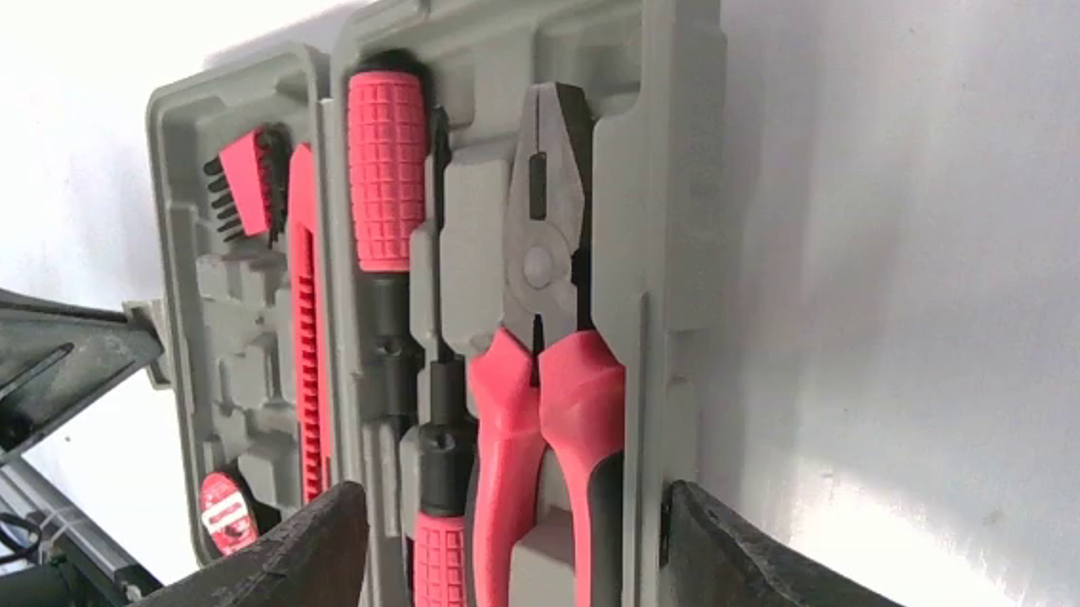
From the image, estimate how long the red handle seen at (x=387, y=120) really is.
Answer: 52 millimeters
Which is nearer in depth, the red handle seen at (x=387, y=120) or the red-handled pliers?
Answer: the red-handled pliers
